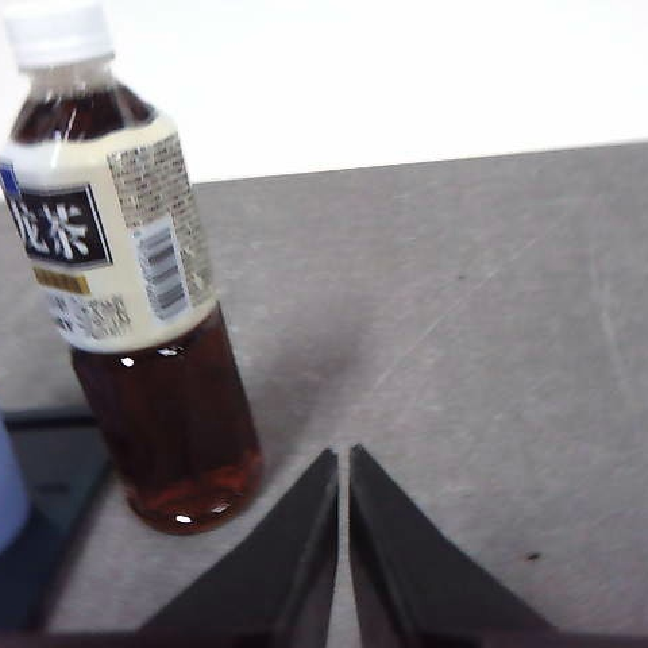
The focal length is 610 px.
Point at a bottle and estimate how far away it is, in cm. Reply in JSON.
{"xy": [91, 168], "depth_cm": 18.0}
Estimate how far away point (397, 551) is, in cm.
8.2
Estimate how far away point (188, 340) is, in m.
0.22
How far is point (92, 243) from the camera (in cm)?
18.9
